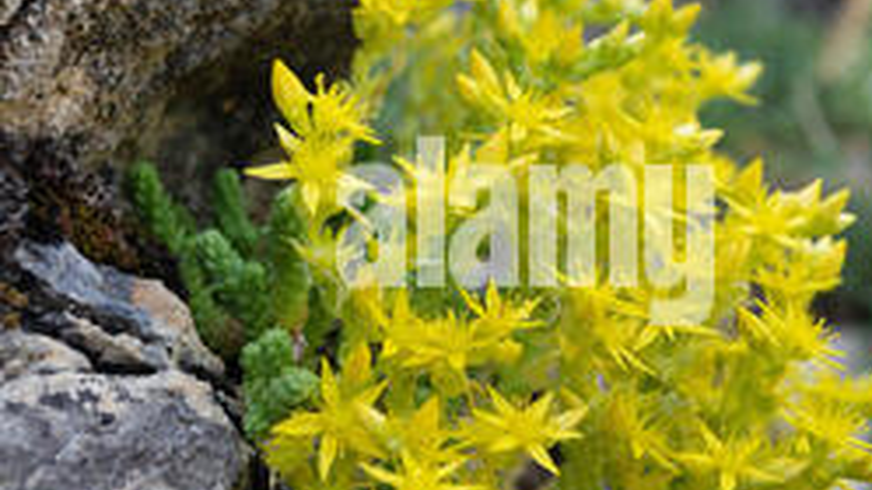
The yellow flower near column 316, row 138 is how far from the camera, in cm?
17.4
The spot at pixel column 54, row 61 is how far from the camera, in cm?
18.4
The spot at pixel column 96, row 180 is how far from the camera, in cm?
19.6
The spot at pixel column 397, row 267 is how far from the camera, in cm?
17.0
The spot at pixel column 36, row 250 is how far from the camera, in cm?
18.3
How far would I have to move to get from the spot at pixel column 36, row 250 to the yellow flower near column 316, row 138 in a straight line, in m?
0.036
